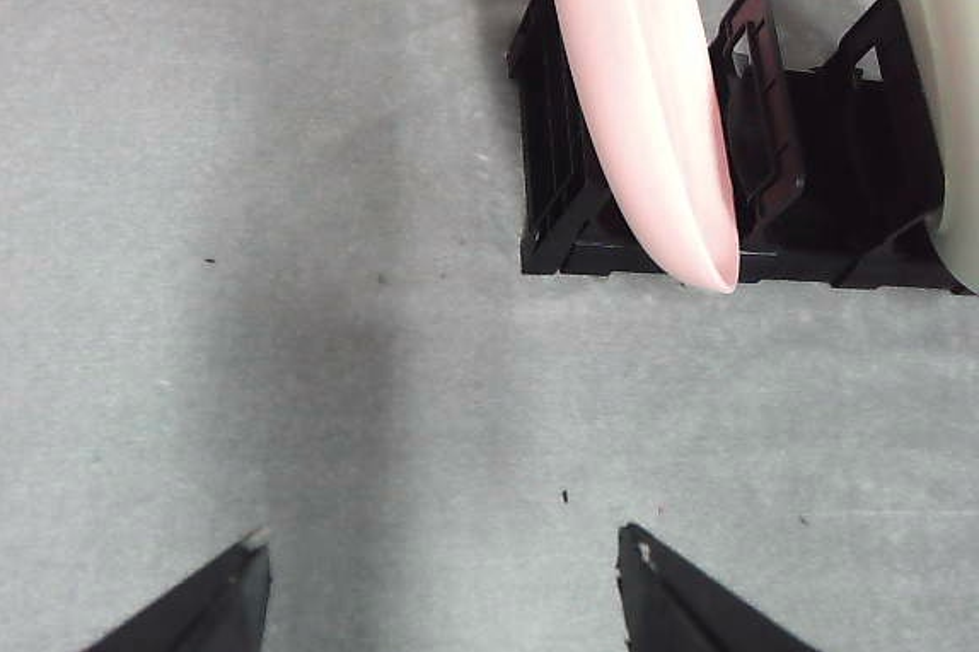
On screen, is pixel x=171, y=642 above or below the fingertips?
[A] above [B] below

B

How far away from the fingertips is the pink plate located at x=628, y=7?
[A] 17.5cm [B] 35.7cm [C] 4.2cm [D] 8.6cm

A

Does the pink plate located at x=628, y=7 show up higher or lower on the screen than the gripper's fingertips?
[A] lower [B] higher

B

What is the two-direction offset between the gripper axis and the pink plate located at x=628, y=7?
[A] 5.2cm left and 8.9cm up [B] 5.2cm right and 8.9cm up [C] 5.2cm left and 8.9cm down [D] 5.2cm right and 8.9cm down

B

